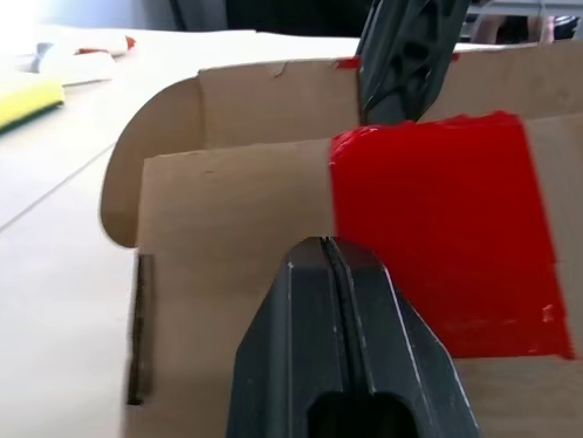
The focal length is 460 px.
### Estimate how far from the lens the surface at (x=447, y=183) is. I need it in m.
It's roughly 0.105 meters from the lens.

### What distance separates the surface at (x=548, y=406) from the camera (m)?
I'd say 0.085 meters.

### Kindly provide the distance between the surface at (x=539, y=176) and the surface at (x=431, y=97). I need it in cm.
That's roughly 5.7 centimeters.

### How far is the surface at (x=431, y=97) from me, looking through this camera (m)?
0.152 meters from the camera.

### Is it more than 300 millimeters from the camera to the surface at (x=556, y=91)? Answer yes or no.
no

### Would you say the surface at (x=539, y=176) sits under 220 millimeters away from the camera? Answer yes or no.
yes

